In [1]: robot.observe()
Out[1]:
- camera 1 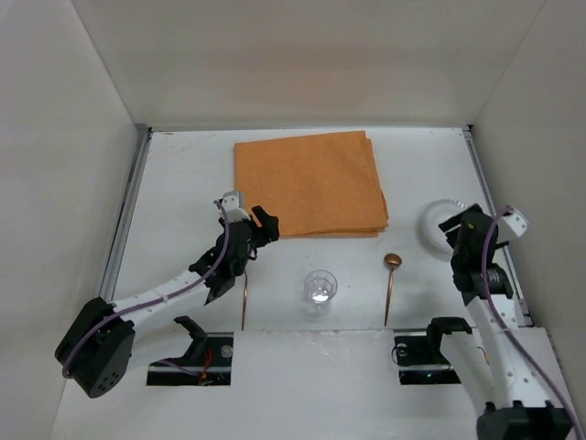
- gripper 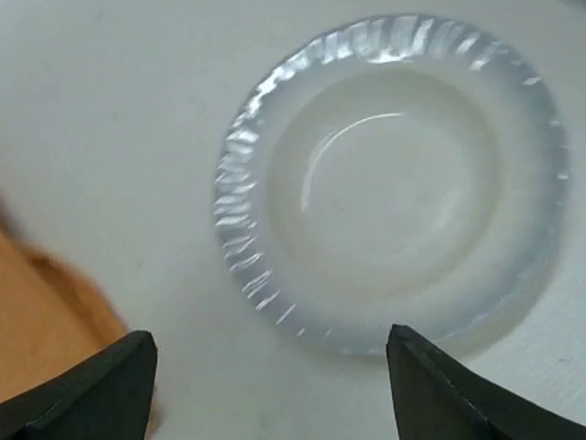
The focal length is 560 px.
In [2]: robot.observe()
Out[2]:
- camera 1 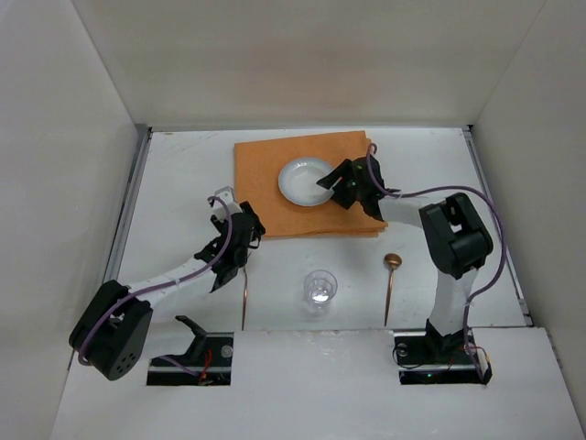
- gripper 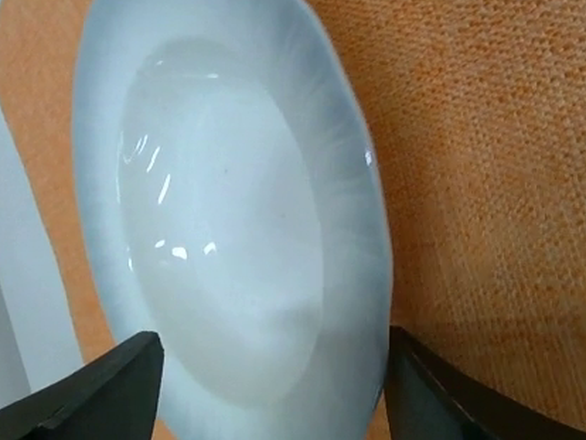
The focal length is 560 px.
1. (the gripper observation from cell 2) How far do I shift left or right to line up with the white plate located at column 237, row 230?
1.4 cm to the left
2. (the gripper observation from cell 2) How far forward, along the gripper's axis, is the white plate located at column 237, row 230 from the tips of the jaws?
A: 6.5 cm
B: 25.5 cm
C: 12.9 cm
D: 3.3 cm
A
